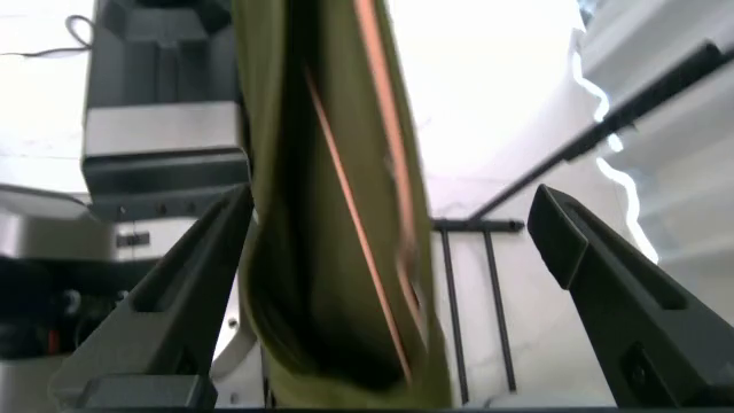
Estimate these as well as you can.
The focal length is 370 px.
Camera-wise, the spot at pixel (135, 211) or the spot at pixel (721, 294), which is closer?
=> the spot at pixel (135, 211)
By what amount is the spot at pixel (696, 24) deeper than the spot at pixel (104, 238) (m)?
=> about 0.813 metres
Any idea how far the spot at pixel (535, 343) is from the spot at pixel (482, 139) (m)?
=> about 0.681 metres
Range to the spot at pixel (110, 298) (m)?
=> about 0.311 metres
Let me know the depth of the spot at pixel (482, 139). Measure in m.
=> about 1.299 metres
